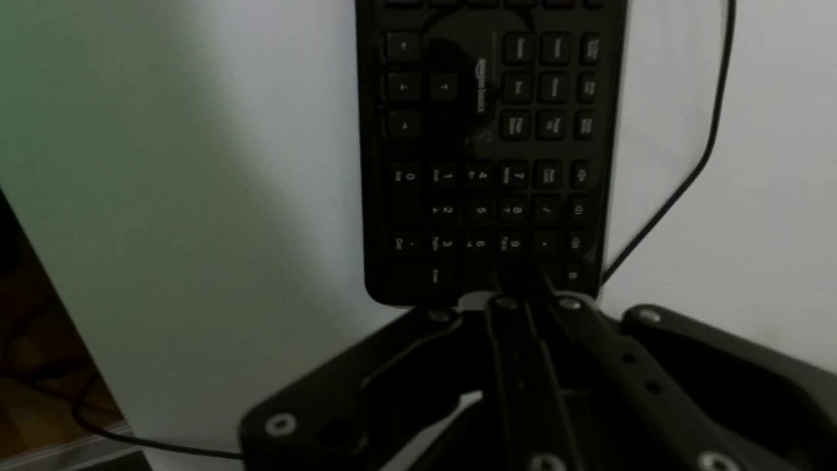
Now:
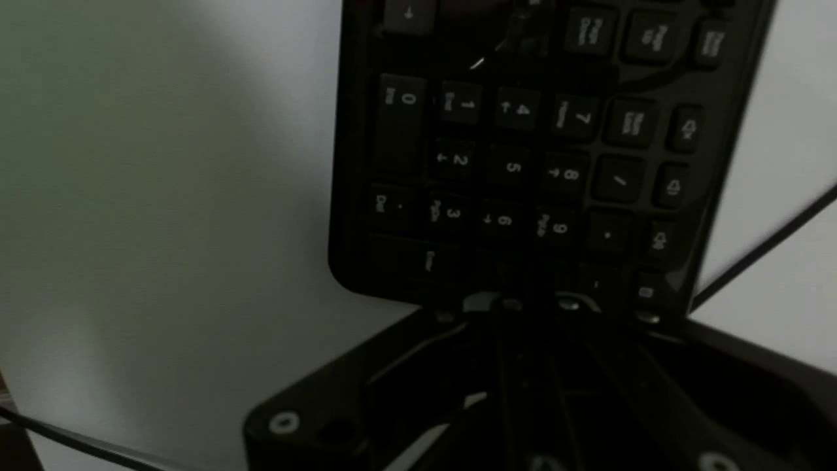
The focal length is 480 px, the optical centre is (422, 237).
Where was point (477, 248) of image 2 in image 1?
[465, 263]
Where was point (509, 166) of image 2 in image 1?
[478, 209]
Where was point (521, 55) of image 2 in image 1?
[477, 143]
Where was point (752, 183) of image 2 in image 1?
[626, 197]
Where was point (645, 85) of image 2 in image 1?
[553, 152]
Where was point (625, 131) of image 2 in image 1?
[545, 180]
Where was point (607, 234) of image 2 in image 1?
[544, 243]
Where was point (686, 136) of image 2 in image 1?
[581, 179]
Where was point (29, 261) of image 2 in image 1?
[143, 320]
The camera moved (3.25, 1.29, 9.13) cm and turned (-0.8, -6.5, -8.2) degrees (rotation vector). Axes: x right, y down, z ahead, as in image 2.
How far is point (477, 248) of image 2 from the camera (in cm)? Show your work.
Same point in image 1: (465, 263)
Lens distortion: small
Without the rotation = (465, 263) rotated by (0.8, 6.5, 8.2) degrees = (517, 267)
Parallax in x = 517 - 477 = 40 px
Pixels from centre = 517 - 422 = 95 px
Depth = (focal length * move right - pixels from centre * move ahead) / parallax = (480 * 3.25 - 95 * 9.13) / 40 = (1560 - 867.35) / 40 = 692.65 / 40 = 17.3 cm
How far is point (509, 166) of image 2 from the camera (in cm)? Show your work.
Same point in image 1: (478, 209)
Lens distortion: small
Without the rotation = (478, 209) rotated by (0.8, 6.5, 8.2) degrees = (538, 214)
Parallax in y = 214 - 166 = 48 px
Pixels from centre = 214 - 237 = -23 px
Depth = (focal length * move down - pixels from centre * move ahead) / parallax = (480 * 1.29 - (-23) * 9.13) / 48 = (619.2 - (-209.99)) / 48 = 829.19 / 48 = 17.3 cm
